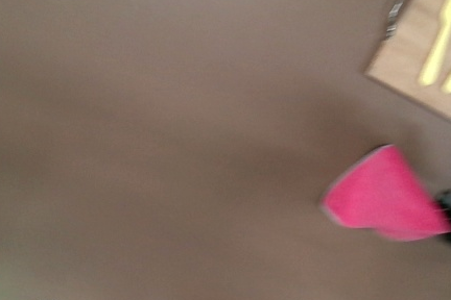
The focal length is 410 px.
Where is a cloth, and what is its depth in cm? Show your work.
Position in the image: (380, 196)
Opposite edges: (352, 167), (404, 240)
Apparent span = √((404 - 352)² + (240 - 167)²) = 90 px
Real span ≈ 15.3 cm
Depth = focal length × real span / apparent span = 410 × 15.3 / 90 = 69.7 cm
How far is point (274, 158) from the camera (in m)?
0.683
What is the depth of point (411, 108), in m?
0.683
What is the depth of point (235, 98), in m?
0.636
